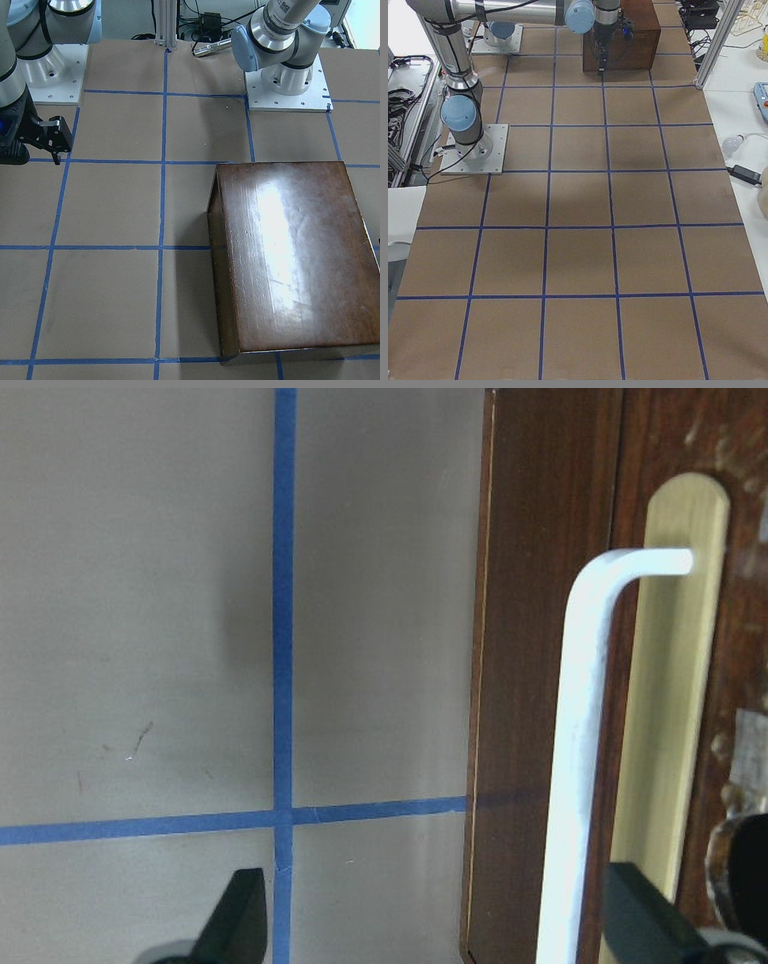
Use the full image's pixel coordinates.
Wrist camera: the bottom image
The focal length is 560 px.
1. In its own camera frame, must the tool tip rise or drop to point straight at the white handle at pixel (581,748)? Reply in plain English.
Per the wrist feed, pointing the jaws at the white handle at pixel (581,748) needs a move up.
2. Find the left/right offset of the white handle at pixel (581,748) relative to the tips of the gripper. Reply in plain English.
The horizontal offset in the image from the tool tip to the white handle at pixel (581,748) is 4.4 cm right.
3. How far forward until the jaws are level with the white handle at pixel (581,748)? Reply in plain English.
The forward distance from the fingertips along the tool axis to the white handle at pixel (581,748) is 0.7 cm.
